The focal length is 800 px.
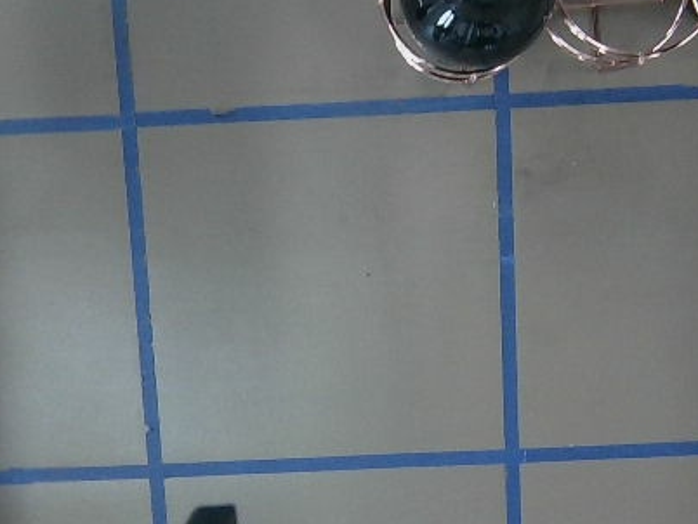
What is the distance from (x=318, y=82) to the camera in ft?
1.70

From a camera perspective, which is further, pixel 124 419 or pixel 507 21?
pixel 124 419

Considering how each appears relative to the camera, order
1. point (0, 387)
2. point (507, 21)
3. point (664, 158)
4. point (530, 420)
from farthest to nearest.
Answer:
point (0, 387)
point (530, 420)
point (664, 158)
point (507, 21)

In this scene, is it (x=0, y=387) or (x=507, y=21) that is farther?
(x=0, y=387)

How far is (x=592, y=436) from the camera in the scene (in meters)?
0.54

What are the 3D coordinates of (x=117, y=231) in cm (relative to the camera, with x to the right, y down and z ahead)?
(-15.3, -2.1, 54.9)

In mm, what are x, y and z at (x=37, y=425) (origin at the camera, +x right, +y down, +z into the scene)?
(-212, 111, 578)

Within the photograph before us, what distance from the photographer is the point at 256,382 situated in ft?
1.83

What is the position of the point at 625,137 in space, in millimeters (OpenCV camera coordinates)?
(179, -80, 503)

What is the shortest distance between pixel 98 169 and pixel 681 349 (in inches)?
15.94

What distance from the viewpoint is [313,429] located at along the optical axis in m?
0.56

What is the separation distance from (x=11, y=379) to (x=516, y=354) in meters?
0.34

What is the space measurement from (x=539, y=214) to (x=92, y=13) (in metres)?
0.32

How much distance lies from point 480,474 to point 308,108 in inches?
10.74

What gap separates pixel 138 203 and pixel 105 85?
3.12 inches

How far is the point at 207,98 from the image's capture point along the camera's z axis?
1.730 feet

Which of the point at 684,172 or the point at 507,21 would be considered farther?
the point at 684,172

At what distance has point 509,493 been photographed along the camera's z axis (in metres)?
0.55

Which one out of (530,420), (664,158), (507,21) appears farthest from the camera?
(530,420)

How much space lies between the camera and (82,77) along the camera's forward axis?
0.53 metres

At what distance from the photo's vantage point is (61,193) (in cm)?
54.8

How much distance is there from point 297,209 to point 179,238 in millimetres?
81

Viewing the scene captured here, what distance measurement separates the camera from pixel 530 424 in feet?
1.78
